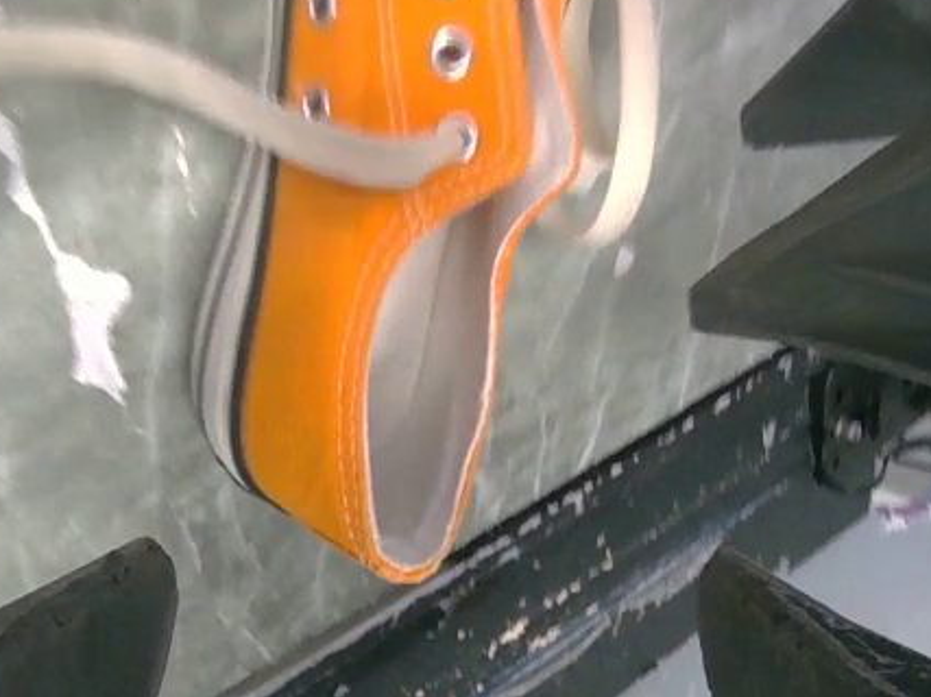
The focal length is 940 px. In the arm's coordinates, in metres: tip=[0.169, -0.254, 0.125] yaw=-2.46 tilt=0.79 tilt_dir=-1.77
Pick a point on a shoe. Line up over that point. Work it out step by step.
Shoe: pixel (424, 133)
Spot straight below the gripper: (153, 352)
Error right in the picture ≈ 0.043 m
Error up in the picture ≈ 0.056 m
Picture right, in the arm's axes = (cos(yaw), sin(yaw)) = (cos(-2.46), sin(-2.46)) = (-0.777, -0.630)
Picture up, in the arm's axes = (-sin(yaw), cos(yaw)) = (0.630, -0.777)
Move = error right · picture right + error up · picture up = 0.043 · (-0.777, -0.630) + 0.056 · (0.630, -0.777) = (0.002, -0.071) m
Goal = tip + move = (0.169, -0.254) + (0.002, -0.071) = (0.171, -0.325) m
Length of the move = √(0.002² + (-0.071)²) = 0.071 m
Lined up before the move (within 0.02 m)? 0.071 ≥ 0.02, so no
